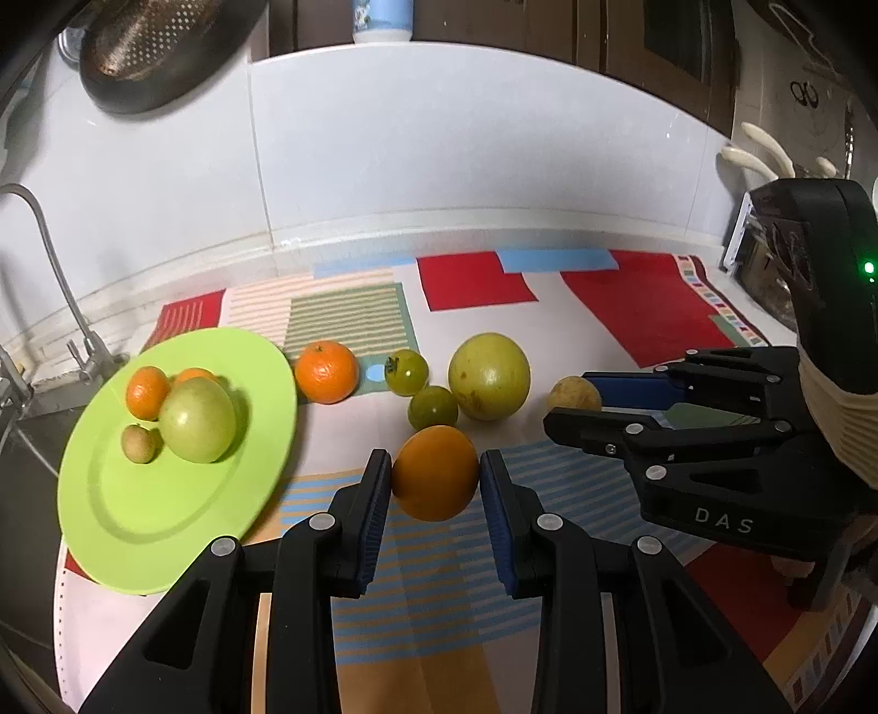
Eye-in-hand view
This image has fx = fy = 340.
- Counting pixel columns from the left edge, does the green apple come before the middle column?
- Yes
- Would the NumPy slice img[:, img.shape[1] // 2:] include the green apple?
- No
